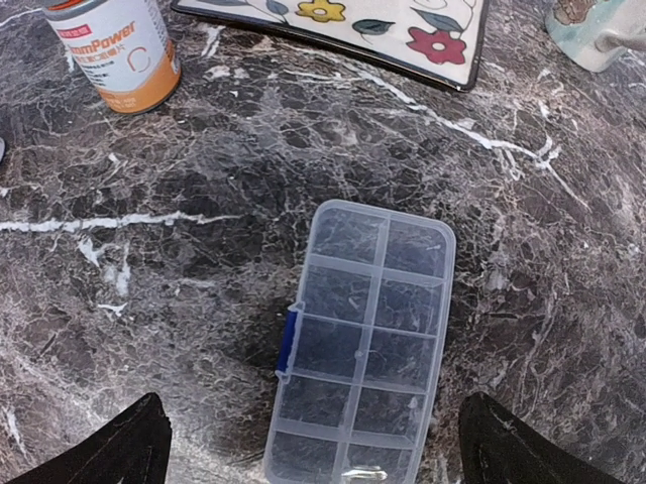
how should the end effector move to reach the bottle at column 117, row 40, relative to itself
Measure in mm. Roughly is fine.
left by 93 millimetres, up by 119 millimetres, forward by 93 millimetres

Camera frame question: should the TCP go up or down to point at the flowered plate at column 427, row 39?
up

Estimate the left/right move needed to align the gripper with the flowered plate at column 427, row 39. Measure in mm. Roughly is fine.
right by 74 millimetres

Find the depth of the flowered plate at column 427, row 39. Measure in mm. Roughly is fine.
193 millimetres

